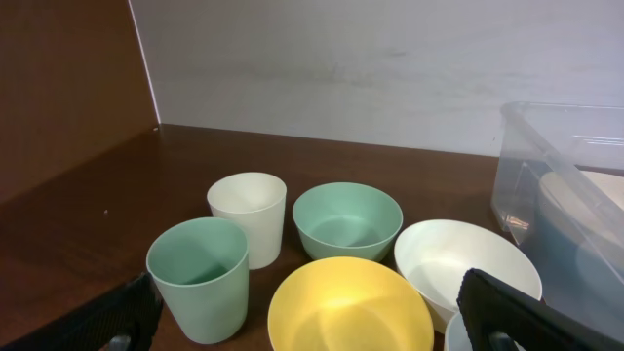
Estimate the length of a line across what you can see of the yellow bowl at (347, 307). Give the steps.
Physical span ≈ 11.9 cm
Opposite edges: (270, 304), (424, 304)
Apparent span = 424 - 270 = 154 px
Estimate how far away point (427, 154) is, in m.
0.586
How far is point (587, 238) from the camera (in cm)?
23.1
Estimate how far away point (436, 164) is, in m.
0.549
